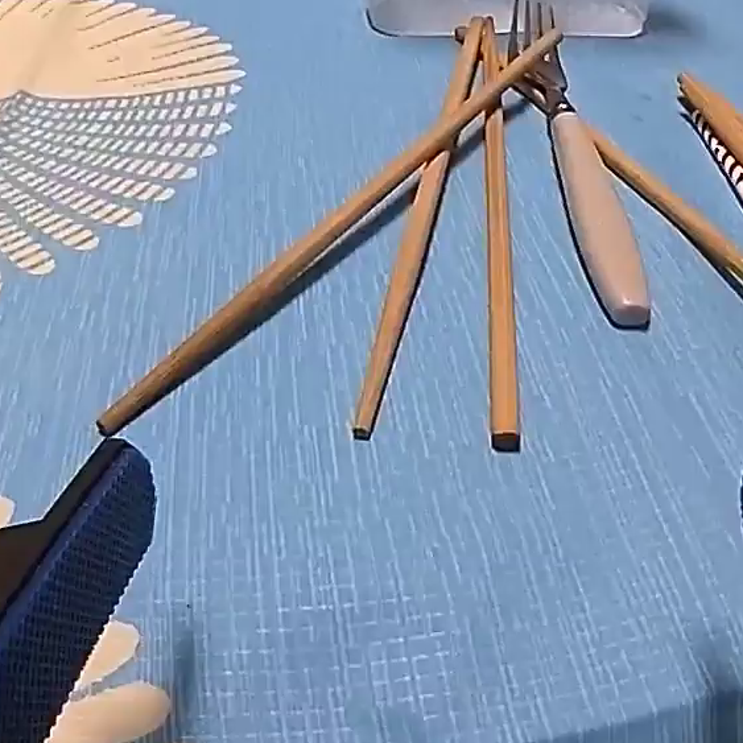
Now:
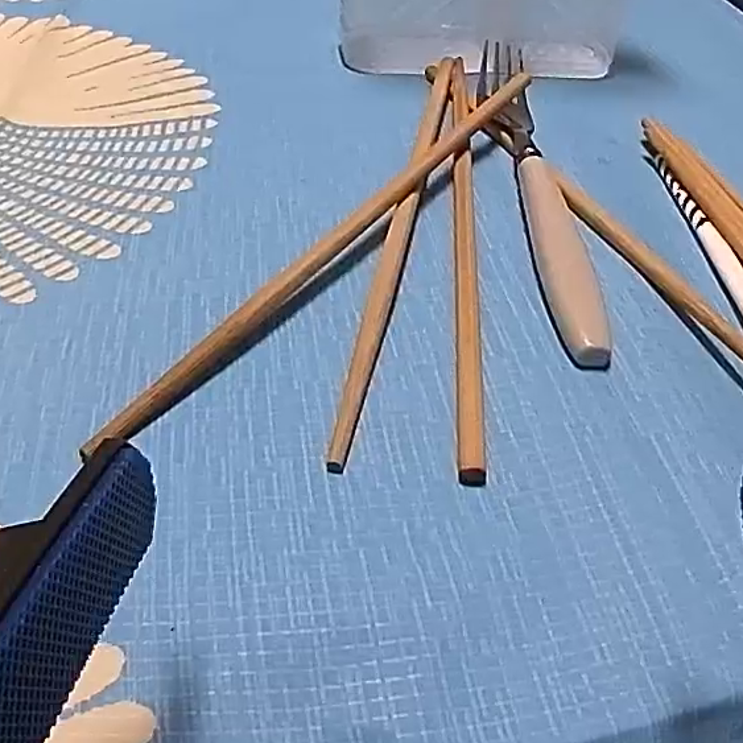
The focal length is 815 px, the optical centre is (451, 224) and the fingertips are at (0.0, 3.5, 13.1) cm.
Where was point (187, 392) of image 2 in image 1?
[207, 361]
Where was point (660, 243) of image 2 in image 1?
[699, 199]
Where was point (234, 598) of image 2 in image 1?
[253, 573]
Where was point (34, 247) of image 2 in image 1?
[54, 218]
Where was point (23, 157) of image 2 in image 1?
[43, 129]
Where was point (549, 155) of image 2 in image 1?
[583, 111]
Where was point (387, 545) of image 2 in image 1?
[414, 515]
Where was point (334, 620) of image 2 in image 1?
[358, 595]
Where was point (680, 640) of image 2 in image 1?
[722, 612]
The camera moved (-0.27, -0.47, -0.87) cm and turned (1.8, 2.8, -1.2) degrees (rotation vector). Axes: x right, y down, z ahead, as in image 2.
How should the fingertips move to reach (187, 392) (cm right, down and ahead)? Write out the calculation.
In image 1: (207, 361)
Lens distortion: too large to triangulate
Depth ≈ 20.1 cm
Right of the camera ≈ -6.9 cm
Down from the camera ≈ 4.4 cm
From the fingertips = (right, down, depth) - fingertips = (-6.9, 4.4, 20.1) - (0.0, 3.5, 13.1) = (-6.9, 0.9, 7.0) cm
Would closing now pinch that exact spot? no
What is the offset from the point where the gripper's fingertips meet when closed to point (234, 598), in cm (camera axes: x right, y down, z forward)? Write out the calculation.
In image 1: (253, 573)
Lens distortion: too large to triangulate
Depth ≈ 15.1 cm
Right of the camera ≈ -4.5 cm
Down from the camera ≈ 7.7 cm
From the fingertips = (right, down, depth) - fingertips = (-4.5, 7.7, 15.1) - (0.0, 3.5, 13.1) = (-4.5, 4.2, 2.0) cm
Would closing now pinch that exact spot? no
